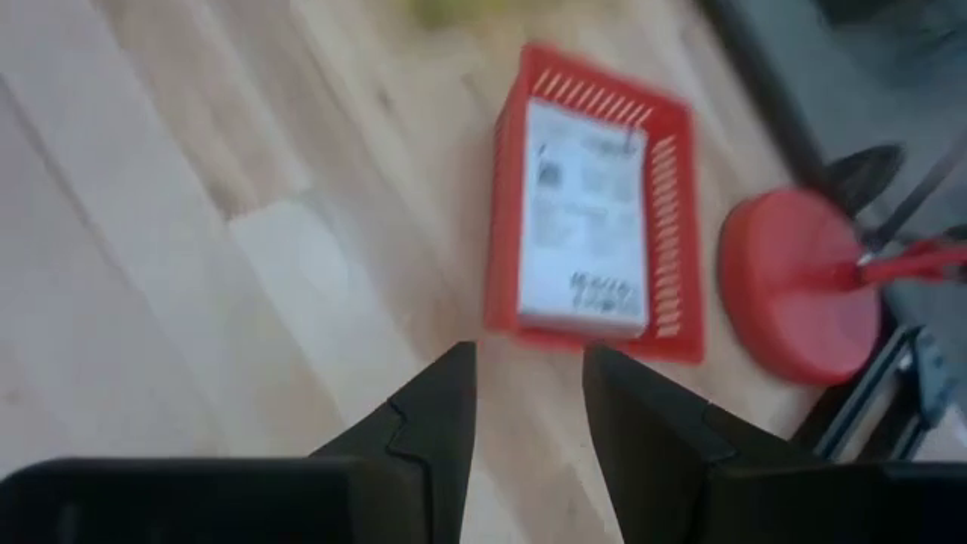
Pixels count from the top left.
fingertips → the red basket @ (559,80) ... 20 cm.
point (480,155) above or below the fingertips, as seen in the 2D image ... Above.
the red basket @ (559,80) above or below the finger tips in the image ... Above.
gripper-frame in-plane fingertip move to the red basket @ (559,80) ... Right by 3 cm; up by 6 cm.
